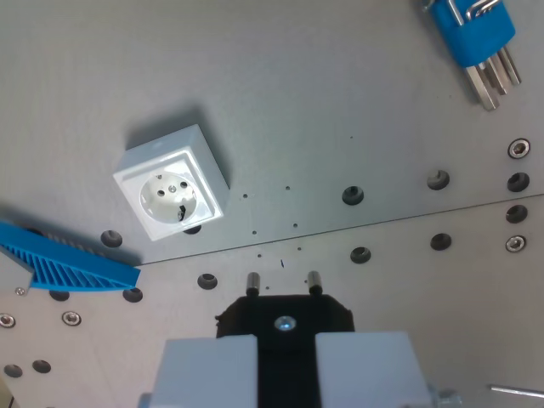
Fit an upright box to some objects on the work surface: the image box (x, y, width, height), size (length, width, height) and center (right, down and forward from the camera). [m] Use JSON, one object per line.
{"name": "thin metal rod", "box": [485, 54, 24, 41], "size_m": [0.032, 0.012, 0.019], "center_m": [0.164, -0.096, 0.374]}
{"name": "white power socket", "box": [114, 125, 116, 116], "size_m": [0.064, 0.062, 0.052], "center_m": [-0.074, -0.020, 0.393]}

